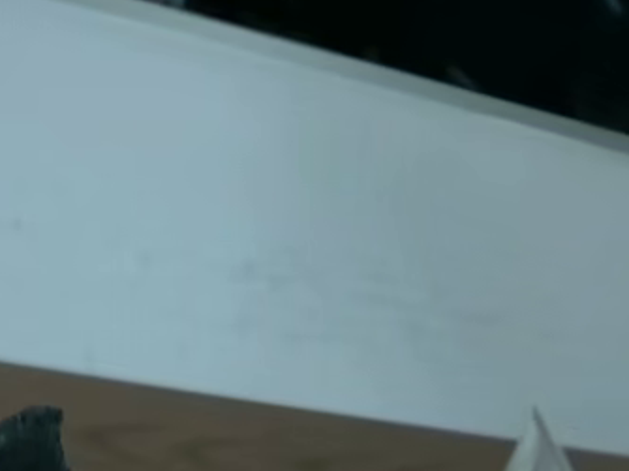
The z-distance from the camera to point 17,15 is 53.5 cm.
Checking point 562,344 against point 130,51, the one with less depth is point 130,51.
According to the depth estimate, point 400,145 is 60.0 cm from the camera.
